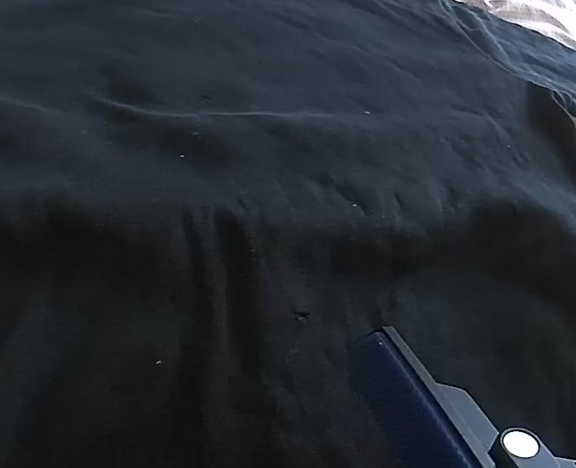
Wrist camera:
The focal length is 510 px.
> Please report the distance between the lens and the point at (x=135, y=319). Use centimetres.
~17.4 cm.
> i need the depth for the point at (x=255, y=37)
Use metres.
~0.305 m.
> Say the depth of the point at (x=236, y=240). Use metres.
~0.196 m.
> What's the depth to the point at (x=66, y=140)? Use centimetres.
~21.4 cm.
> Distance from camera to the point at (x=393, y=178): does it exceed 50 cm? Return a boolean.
False
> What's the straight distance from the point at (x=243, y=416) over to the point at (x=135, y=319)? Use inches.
~2.0 in.
